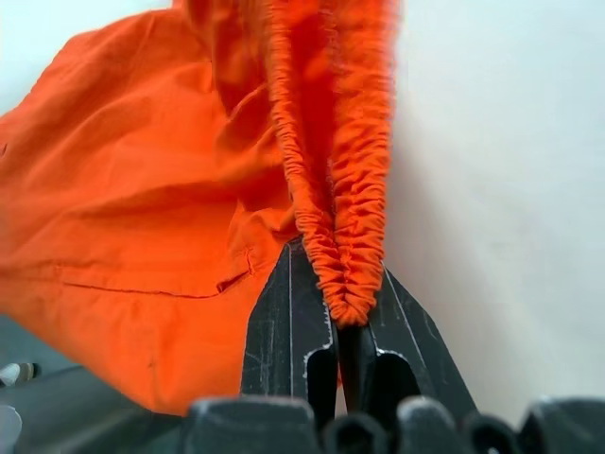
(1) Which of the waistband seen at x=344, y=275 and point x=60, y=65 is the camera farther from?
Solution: point x=60, y=65
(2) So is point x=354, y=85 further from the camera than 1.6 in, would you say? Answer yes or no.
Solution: Yes
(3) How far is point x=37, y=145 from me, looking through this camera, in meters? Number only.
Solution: 0.211
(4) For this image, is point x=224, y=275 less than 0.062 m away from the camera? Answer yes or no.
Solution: No
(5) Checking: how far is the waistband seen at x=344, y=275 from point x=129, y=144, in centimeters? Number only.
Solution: 17.1
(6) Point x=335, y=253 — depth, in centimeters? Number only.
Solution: 7.0
